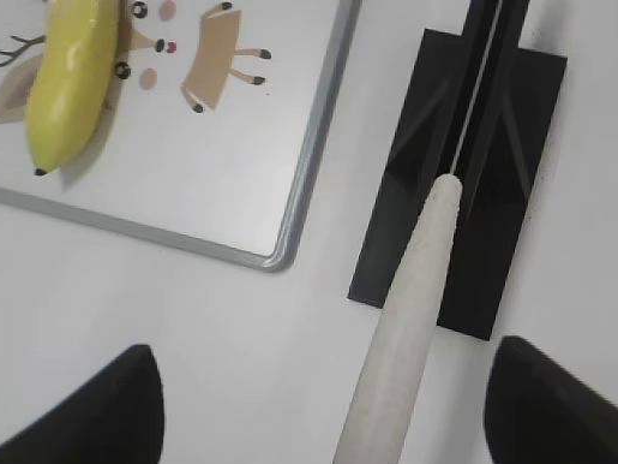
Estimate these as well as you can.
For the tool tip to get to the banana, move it 13.4 centimeters left, 2.7 centimeters up and 23.5 centimeters forward.
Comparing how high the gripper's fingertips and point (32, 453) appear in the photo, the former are higher.
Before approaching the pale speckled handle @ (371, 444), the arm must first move 1.3 centimeters right and 4.5 centimeters down.
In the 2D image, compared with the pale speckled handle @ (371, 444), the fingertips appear higher.
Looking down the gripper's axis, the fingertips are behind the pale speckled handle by 3.5 centimeters.
